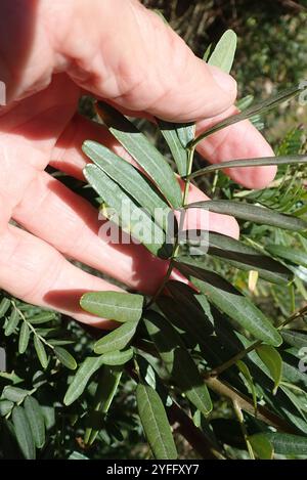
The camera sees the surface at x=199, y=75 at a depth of 38 centimetres.
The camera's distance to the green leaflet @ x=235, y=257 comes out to 36 centimetres.
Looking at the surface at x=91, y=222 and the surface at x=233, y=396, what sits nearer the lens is the surface at x=233, y=396.
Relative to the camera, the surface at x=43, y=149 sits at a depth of 43 centimetres.
